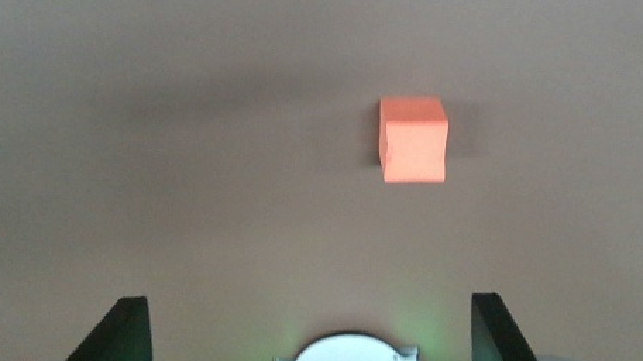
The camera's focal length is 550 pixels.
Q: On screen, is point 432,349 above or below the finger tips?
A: In the camera image, point 432,349 is below the finger tips.
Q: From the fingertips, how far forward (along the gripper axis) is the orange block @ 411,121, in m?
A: That'd be 0.343 metres.
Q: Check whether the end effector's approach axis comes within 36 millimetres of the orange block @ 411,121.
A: No
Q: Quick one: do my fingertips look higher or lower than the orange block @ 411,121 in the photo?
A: In the photo, the fingertips appear lower than the orange block @ 411,121.
